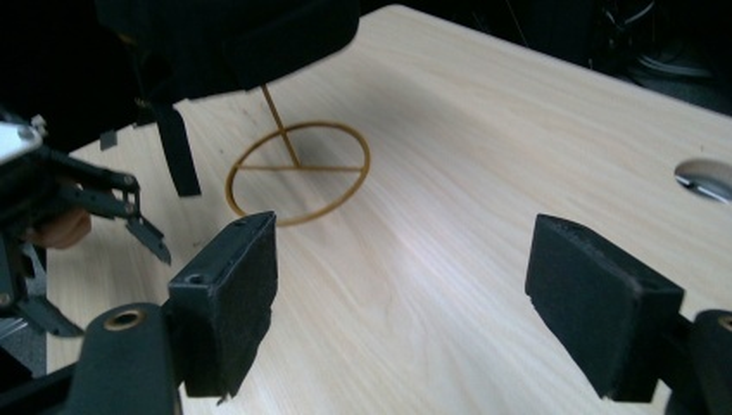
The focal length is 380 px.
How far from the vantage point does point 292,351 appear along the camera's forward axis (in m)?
0.271

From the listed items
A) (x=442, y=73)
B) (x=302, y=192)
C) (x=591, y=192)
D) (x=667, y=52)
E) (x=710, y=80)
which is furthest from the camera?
(x=667, y=52)

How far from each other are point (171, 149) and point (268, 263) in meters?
0.212

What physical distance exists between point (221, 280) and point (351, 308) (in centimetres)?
22.7

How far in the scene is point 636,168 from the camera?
12.53 inches

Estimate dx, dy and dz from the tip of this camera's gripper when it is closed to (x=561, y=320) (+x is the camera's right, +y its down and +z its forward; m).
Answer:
(0.036, 0.017, -0.027)

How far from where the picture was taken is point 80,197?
26.4 centimetres

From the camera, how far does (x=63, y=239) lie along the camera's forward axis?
30.4 centimetres

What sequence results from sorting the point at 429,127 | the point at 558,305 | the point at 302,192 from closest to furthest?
the point at 558,305 < the point at 302,192 < the point at 429,127

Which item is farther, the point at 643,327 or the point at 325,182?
the point at 325,182

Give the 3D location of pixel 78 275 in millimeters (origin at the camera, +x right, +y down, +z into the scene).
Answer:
(-280, 66, 364)

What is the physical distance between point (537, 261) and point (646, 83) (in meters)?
1.670

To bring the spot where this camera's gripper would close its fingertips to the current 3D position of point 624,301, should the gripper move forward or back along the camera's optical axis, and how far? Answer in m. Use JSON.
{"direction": "back", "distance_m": 0.046}

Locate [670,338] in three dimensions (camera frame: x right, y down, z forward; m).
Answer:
(0.053, 0.022, 0.064)

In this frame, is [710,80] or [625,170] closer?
[625,170]

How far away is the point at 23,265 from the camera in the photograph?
0.246 metres

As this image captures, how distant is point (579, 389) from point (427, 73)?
38.8 cm

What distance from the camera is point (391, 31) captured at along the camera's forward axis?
0.582m

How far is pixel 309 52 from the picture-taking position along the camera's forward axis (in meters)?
0.232

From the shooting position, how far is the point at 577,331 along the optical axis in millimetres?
80

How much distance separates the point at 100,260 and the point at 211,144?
17.9 centimetres

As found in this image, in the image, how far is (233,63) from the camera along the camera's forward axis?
222 mm

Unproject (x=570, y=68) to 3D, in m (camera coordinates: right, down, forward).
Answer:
(0.239, -0.163, 0.432)

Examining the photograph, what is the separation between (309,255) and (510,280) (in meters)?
0.163

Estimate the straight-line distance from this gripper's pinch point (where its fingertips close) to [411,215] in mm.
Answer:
223

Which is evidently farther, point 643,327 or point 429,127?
point 429,127

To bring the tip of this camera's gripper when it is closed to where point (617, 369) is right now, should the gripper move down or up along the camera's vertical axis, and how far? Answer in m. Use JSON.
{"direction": "down", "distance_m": 0.021}
